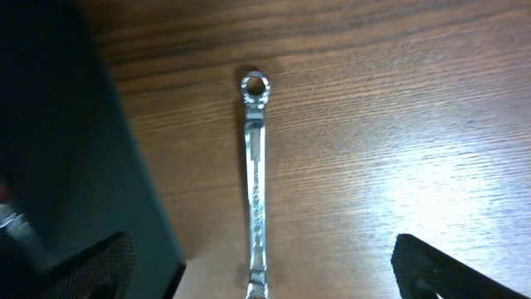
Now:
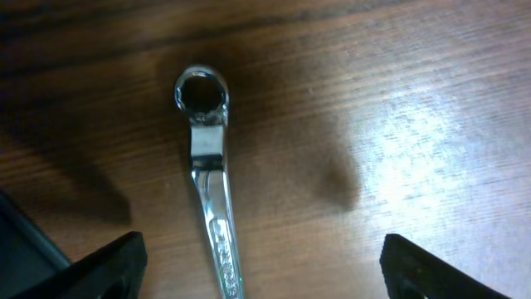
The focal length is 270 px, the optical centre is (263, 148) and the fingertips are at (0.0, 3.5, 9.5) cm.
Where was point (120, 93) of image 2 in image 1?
[213, 84]
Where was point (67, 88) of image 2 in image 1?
[186, 80]
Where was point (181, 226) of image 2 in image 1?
[230, 172]
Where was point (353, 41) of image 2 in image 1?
[335, 64]
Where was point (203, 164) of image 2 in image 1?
[251, 124]
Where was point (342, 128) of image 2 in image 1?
[331, 112]
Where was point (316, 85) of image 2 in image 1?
[316, 86]
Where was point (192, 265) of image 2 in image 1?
[232, 204]
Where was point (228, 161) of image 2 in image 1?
[264, 129]
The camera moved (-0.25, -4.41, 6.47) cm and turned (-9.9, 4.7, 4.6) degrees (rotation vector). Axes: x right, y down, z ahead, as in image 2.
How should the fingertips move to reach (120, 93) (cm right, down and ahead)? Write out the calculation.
In image 1: (213, 84)
Lens distortion: small
Corrected for the turn = (213, 84) rotated by (9.9, -4.7, -4.6) degrees = (179, 36)
Disparity in x = 179 - 120 = 59 px
Pixels from centre = 179 - 263 = -84 px
Depth = (focal length * move right - pixels from centre * move ahead) / disparity = (270 * (-0.25) - (-84) * 6.47) / 59 = (-67.5 - (-543.48)) / 59 = 475.98 / 59 = 8.1 cm
Right of the camera = (x - centre x) * depth / focal length = (120 - 263) * 8.1 / 270 = -4.3 cm
Down from the camera = (y - centre y) * depth / focal length = (93 - 148) * 8.1 / 270 = -1.6 cm
Offset = (right, down, depth) - fingertips = (-4.3, -1.6, 8.1) - (0.0, 3.5, 9.5) = (-4.3, -5.1, -1.4) cm
Is that point where the fingertips would close? no
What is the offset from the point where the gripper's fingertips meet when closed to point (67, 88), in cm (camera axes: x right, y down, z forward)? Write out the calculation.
In image 1: (186, 80)
Lens distortion: small
Corrected for the turn = (186, 80) rotated by (9.9, -4.7, -4.6) degrees = (148, 33)
Disparity in x = 148 - 67 = 81 px
Pixels from centre = 148 - 263 = -115 px
Depth = (focal length * move right - pixels from centre * move ahead) / disparity = (270 * (-0.25) - (-115) * 6.47) / 81 = (-67.5 - (-744.05)) / 81 = 676.55 / 81 = 8.4 cm
Right of the camera = (x - centre x) * depth / focal length = (67 - 263) * 8.4 / 270 = -6.1 cm
Down from the camera = (y - centre y) * depth / focal length = (88 - 148) * 8.4 / 270 = -1.9 cm
Offset = (right, down, depth) - fingertips = (-6.1, -1.9, 8.4) - (0.0, 3.5, 9.5) = (-6.1, -5.4, -1.1) cm
Is that point where the fingertips would close? no
